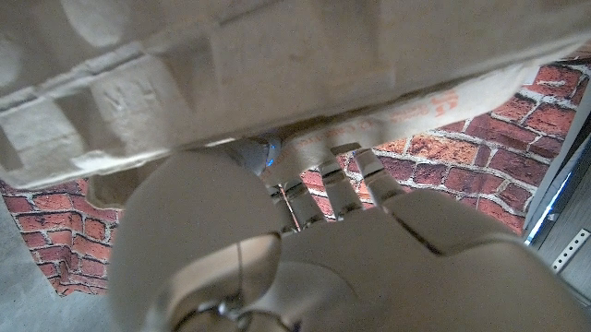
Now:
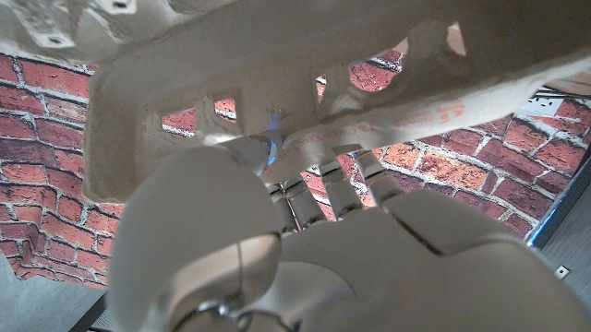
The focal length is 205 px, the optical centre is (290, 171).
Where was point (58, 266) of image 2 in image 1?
[91, 280]
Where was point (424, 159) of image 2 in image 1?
[413, 141]
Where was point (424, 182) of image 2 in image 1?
[416, 163]
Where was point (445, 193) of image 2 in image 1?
[439, 171]
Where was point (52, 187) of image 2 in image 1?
[77, 212]
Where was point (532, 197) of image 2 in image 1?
[527, 165]
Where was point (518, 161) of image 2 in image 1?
[509, 131]
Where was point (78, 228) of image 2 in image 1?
[103, 245]
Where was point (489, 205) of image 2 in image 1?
[486, 177]
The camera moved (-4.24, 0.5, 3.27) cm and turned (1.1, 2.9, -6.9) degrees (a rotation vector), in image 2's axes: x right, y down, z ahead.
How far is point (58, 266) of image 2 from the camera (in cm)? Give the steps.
In image 1: (91, 280)
Lens distortion: small, but non-square pixels can throw off triangulation
Depth by eye ~ 66.4 cm
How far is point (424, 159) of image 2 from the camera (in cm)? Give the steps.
In image 1: (413, 141)
Lens distortion: small
With the camera's turn undone = (413, 141) rotated by (-1.1, -2.9, 6.9) degrees = (401, 160)
Parallax in x = 401 - 424 = -23 px
Pixels from centre = 401 - 290 = 111 px
Depth = (focal length * move right - pixels from centre * move ahead) / parallax = (205 * (-4.24) - 111 * 3.27) / (-23) = (-869.2 - 362.97) / (-23) = -1232.17 / (-23) = 53.6 cm
